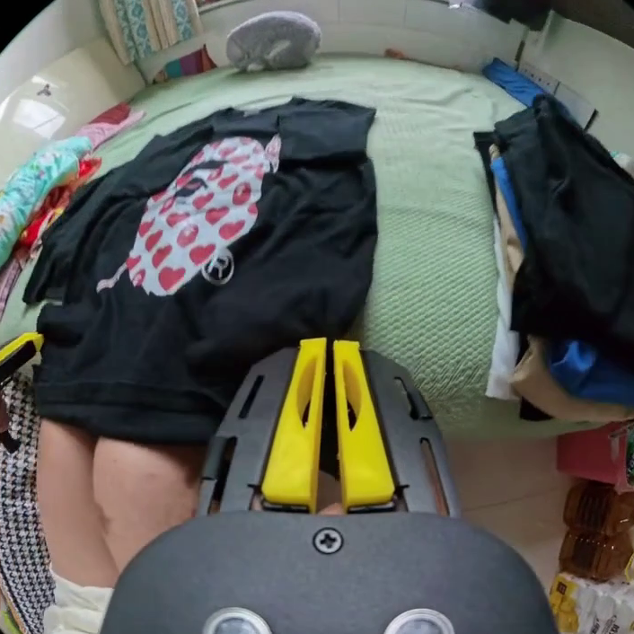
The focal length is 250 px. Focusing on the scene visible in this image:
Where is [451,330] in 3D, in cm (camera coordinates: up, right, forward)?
(-1.0, 13.1, 22.3)

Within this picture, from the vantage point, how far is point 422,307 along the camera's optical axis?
23.5 cm

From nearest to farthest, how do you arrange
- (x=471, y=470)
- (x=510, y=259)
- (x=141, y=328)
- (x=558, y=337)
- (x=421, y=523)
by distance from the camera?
(x=421, y=523) < (x=558, y=337) < (x=510, y=259) < (x=141, y=328) < (x=471, y=470)

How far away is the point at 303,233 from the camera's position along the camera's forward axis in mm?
286

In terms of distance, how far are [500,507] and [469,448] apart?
22.7 cm

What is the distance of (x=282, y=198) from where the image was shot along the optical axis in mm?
320

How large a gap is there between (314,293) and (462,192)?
0.264m

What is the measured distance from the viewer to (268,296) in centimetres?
25.3

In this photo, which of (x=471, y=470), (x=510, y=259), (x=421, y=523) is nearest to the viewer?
(x=421, y=523)

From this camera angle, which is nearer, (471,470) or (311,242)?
(311,242)

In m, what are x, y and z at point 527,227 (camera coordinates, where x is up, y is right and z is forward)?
(0.079, 0.167, 0.152)

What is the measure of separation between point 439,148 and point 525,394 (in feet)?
1.344

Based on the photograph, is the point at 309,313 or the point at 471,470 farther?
the point at 471,470

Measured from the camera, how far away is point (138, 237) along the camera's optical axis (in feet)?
1.110

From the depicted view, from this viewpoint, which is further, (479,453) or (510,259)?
(479,453)

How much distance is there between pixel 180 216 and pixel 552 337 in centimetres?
45.5

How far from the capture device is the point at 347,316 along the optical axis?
9.14 inches

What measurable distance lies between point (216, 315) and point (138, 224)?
270mm

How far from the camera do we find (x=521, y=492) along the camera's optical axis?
1.523 feet

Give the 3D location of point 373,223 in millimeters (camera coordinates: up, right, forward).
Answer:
(110, 63, 277)

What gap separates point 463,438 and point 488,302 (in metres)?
0.155

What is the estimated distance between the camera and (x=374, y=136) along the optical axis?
1.244ft

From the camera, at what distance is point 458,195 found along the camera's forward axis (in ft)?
0.973
